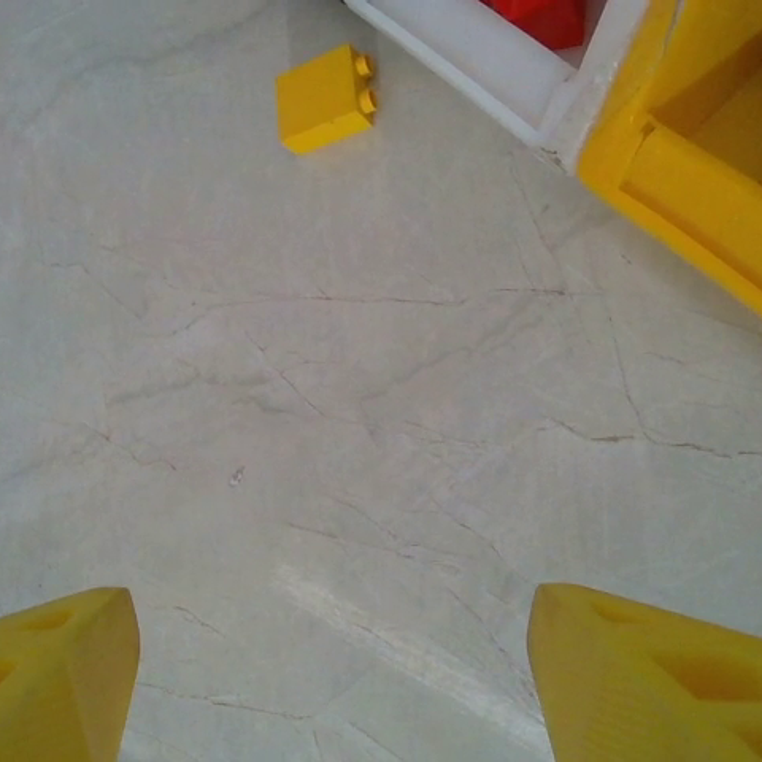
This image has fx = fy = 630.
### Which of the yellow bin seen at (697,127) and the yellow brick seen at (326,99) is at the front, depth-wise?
The yellow bin

